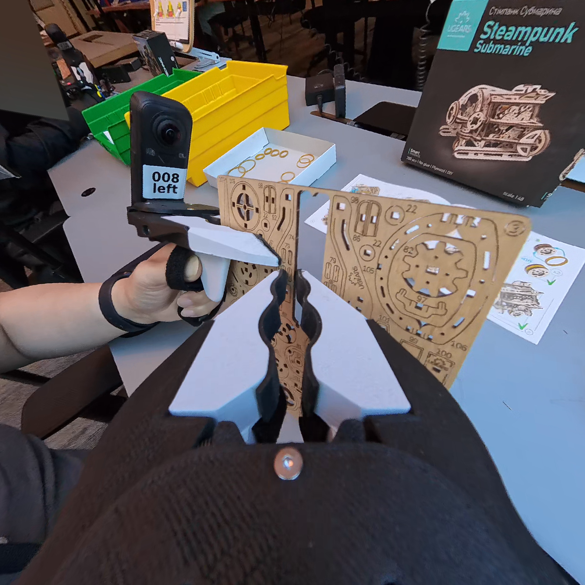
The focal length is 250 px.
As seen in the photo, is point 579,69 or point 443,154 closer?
point 579,69

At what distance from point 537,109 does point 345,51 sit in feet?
7.86

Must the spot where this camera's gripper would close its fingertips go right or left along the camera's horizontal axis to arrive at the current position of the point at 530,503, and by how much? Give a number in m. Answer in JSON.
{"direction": "right", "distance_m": 0.174}

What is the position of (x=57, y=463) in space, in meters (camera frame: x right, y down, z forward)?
(-0.251, 0.183, 0.261)

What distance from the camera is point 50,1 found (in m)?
4.58

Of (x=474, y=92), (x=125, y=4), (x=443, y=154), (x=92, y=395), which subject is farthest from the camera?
(x=125, y=4)

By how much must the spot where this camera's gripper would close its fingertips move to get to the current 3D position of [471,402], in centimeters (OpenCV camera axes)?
(16.0, 11.1, 6.4)

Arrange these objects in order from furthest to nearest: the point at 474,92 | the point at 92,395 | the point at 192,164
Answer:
the point at 192,164, the point at 92,395, the point at 474,92

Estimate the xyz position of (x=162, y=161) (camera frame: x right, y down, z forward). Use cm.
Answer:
(-11.4, -11.6, 21.6)

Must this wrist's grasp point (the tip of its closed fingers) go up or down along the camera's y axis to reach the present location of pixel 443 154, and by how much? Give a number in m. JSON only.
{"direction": "up", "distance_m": 0.185}

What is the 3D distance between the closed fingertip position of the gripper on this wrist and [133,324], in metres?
0.21

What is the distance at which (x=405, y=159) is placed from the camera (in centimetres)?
39.7

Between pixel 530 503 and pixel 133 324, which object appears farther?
pixel 133 324

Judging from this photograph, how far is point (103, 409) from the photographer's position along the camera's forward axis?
1.566 ft

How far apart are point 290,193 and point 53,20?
27.254 feet

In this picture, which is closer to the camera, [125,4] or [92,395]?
[92,395]

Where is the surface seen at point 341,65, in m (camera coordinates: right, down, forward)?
(0.110, -0.509, 0.550)

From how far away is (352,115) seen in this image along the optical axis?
1.769 ft

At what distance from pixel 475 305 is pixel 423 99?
1.273 feet

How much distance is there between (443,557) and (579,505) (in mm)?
247

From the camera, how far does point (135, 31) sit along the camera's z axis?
383.5cm

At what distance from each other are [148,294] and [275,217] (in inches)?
5.91

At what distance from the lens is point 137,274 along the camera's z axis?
0.694ft

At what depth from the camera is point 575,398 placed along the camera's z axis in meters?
0.20

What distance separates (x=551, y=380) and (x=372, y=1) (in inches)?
87.28

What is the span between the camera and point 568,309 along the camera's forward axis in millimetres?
244

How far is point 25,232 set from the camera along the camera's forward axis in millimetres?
786
